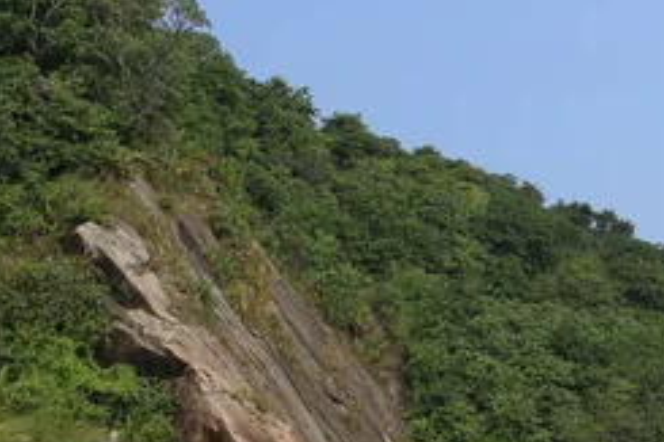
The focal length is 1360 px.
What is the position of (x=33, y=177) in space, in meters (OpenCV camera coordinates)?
(-6.95, -1.02, 32.37)

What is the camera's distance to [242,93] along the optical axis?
5446 cm

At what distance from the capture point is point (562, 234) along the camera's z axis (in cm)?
5612

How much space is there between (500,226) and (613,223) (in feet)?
46.5

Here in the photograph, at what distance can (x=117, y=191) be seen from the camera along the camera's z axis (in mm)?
33037

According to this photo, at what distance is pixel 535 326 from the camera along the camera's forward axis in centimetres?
4582

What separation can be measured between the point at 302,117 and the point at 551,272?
12.7 metres

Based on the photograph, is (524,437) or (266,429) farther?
(524,437)

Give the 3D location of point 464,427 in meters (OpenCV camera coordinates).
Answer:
(3.93, 6.08, 40.22)

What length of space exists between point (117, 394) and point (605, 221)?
141 ft

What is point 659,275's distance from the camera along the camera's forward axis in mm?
54838

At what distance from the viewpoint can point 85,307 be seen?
29.5 m

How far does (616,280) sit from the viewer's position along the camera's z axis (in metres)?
54.2

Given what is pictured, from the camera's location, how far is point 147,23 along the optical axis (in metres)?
38.2

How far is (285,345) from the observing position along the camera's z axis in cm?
3574

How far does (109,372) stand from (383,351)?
1513 centimetres

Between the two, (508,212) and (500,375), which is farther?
(508,212)

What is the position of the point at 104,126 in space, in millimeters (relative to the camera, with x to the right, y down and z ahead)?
(-5570, -2333, 33845)

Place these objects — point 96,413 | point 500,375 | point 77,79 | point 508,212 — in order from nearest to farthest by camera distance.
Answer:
point 96,413 → point 77,79 → point 500,375 → point 508,212

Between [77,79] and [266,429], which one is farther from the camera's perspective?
[77,79]

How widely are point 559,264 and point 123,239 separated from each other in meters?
26.1

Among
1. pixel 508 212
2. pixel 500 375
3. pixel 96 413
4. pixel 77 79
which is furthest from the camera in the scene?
pixel 508 212

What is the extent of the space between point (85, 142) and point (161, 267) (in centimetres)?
397
